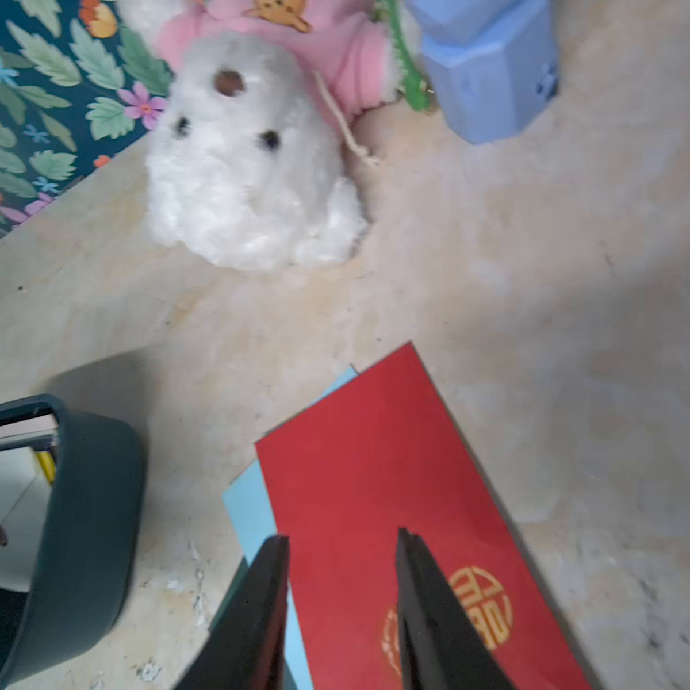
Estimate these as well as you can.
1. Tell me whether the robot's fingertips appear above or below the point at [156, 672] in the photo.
Above
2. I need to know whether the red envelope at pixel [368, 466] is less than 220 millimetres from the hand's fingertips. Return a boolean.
True
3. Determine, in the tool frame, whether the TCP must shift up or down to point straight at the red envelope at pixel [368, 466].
Down
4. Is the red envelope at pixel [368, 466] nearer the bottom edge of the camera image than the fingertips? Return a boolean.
False
